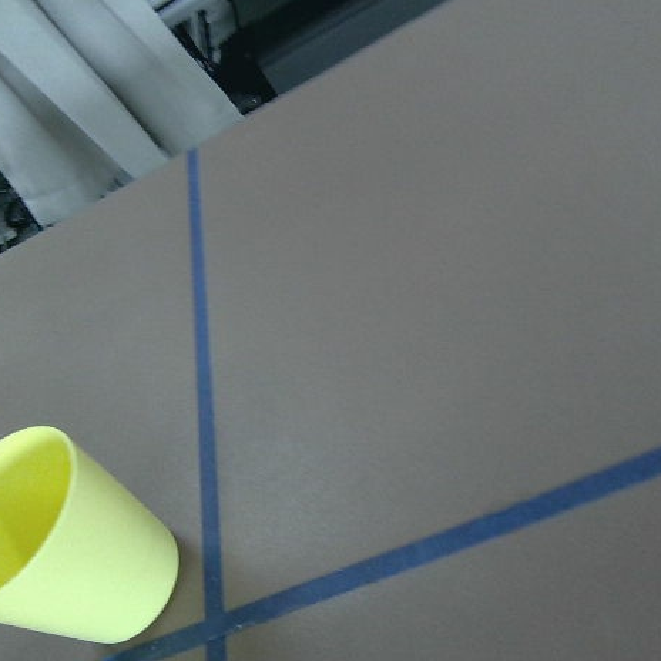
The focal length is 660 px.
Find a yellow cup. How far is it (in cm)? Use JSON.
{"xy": [37, 510], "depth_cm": 30.2}
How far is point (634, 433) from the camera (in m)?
0.26
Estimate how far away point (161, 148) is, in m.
1.08
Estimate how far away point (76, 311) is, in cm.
48.6
